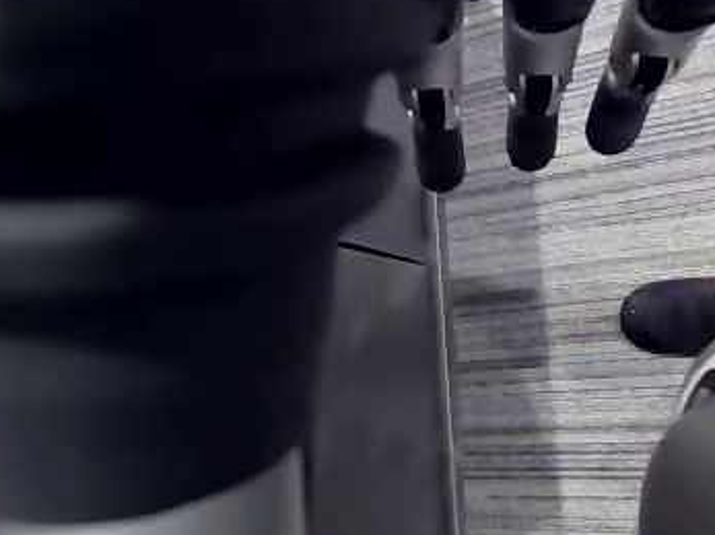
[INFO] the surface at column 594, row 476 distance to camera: 591 millimetres.
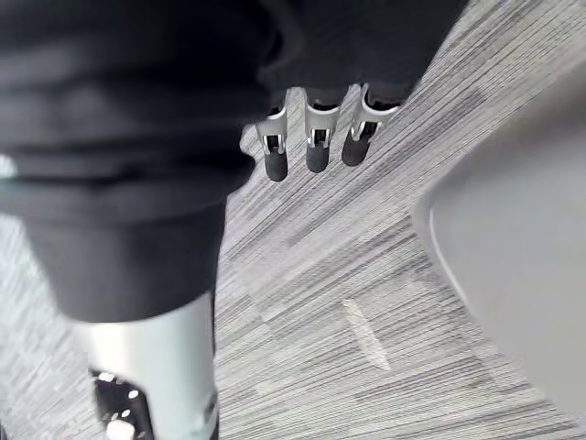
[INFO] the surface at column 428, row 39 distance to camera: 78 millimetres.
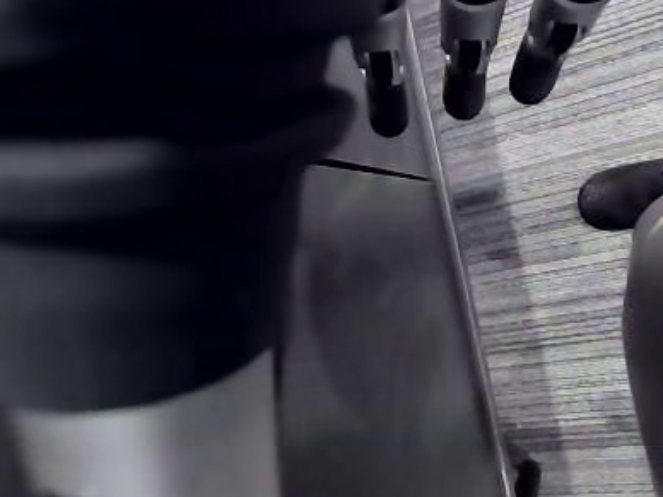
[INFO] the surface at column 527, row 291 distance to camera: 605 millimetres.
